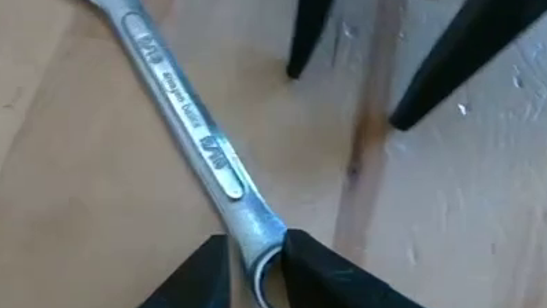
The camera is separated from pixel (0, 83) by 112 mm.
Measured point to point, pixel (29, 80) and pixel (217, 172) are 57 mm apart.
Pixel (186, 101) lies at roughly 118 mm from the camera.
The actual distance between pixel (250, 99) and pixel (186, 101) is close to 18 mm.
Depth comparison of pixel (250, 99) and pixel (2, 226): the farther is pixel (250, 99).
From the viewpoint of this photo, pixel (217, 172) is 113 mm away.
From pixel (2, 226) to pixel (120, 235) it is 29 mm.
